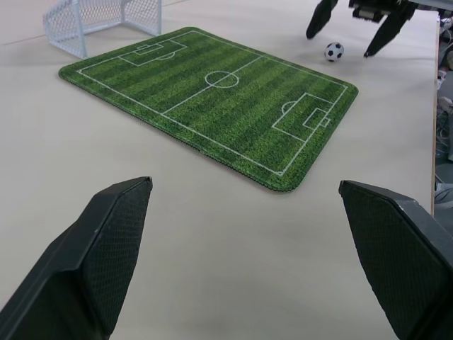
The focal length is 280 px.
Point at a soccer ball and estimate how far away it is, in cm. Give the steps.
Pixel: (334, 51)
Edges: (326, 59), (340, 45)
Apparent size = sqrt((340 - 326)^2 + (59 - 45)^2) = 20 px
True size: about 2.3 cm
Depth = focal length * true size / apparent size = 280 * 2.3 / 20 = 32.2 cm
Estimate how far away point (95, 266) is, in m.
0.060
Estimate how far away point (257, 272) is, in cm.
12.9
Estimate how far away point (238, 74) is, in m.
0.284
